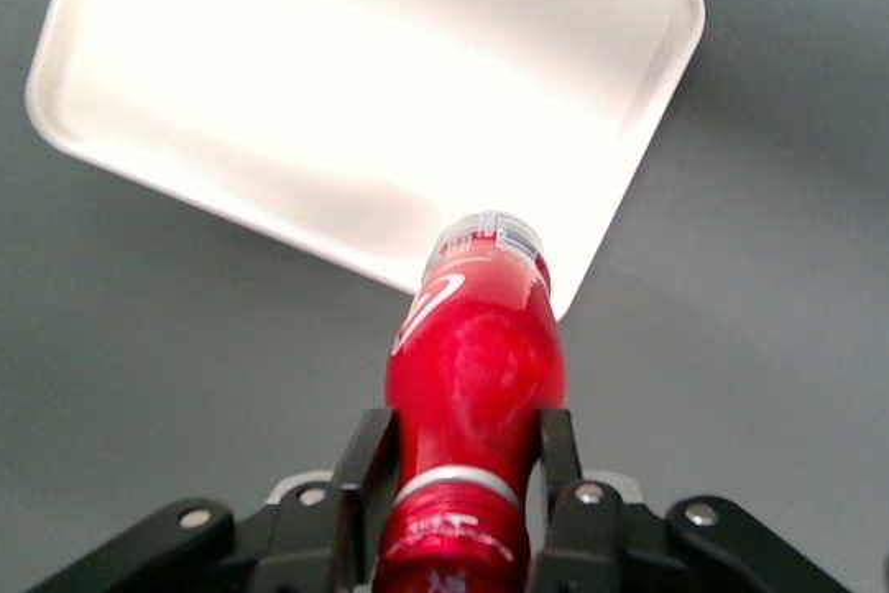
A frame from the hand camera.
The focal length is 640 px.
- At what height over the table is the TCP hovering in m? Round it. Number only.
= 0.28
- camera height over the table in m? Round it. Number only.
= 0.42
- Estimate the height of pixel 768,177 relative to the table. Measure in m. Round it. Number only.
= 0.00
